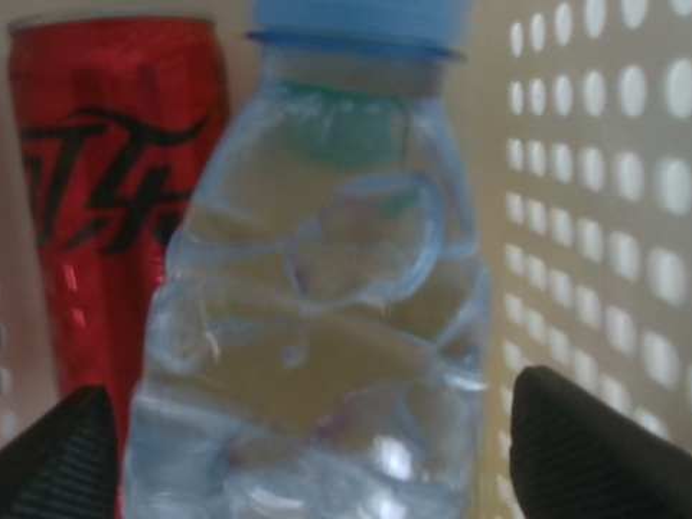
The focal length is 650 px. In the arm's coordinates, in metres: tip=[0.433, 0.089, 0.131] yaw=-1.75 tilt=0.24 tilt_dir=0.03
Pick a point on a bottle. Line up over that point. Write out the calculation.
Bottle: at (306, 402)
Going straight down, the gripper lands at: (329, 312)
Offset right in the image ≈ -0.007 m
Offset up in the image ≈ -0.023 m
Image right, in the arm's axes = (cos(yaw), sin(yaw)) = (cos(-1.75), sin(-1.75)) = (-0.178, -0.984)
Image up, in the arm's axes = (-sin(yaw), cos(yaw)) = (0.984, -0.178)
Move = offset right × image right + offset up × image up = -0.007 × (-0.178, -0.984) + (-0.023) × (0.984, -0.178) = (-0.021, 0.011) m
Target = tip + move = (0.433, 0.089) + (-0.021, 0.011) = (0.412, 0.100) m
Length of the move = √((-0.021)² + 0.011²) = 0.024 m
Lined up before the move (within 0.02 m)? 0.024 ≥ 0.02, so no
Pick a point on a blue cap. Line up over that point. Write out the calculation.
Blue cap: at (437, 28)
Going straight down, the gripper lands at: (329, 312)
Offset right in the image ≈ 0.038 m
Offset up in the image ≈ 0.087 m
Image right, in the arm's axes = (cos(yaw), sin(yaw)) = (cos(-1.75), sin(-1.75)) = (-0.178, -0.984)
Image up, in the arm's axes = (-sin(yaw), cos(yaw)) = (0.984, -0.178)
Move = offset right × image right + offset up × image up = 0.038 × (-0.178, -0.984) + 0.087 × (0.984, -0.178) = (0.079, -0.053) m
Target = tip + move = (0.433, 0.089) + (0.079, -0.053) = (0.512, 0.036) m
Length of the move = √(0.079² + (-0.053)²) = 0.095 m
Lined up before the move (within 0.02 m)? 0.095 ≥ 0.02, so no
